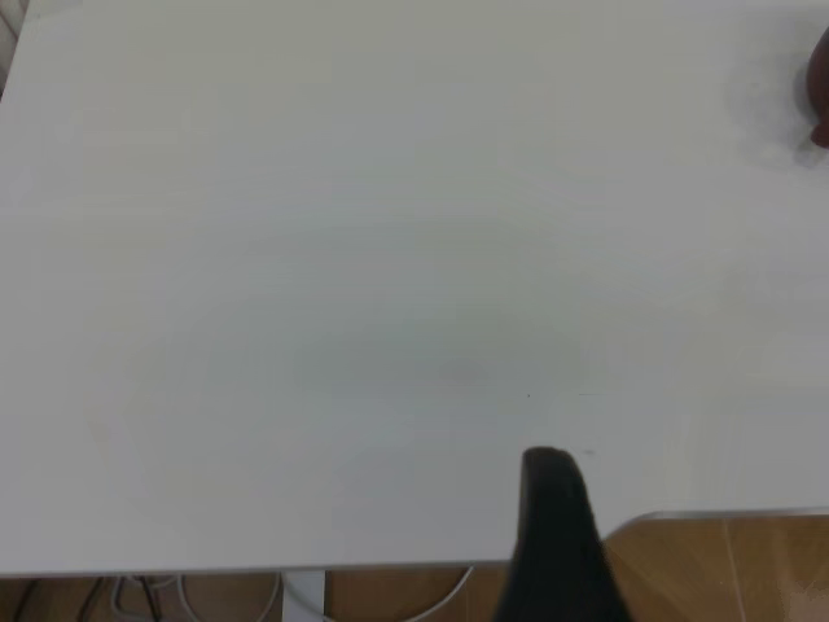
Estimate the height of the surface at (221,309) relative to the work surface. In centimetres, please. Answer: 0.0 centimetres
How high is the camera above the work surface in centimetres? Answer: 47.3 centimetres
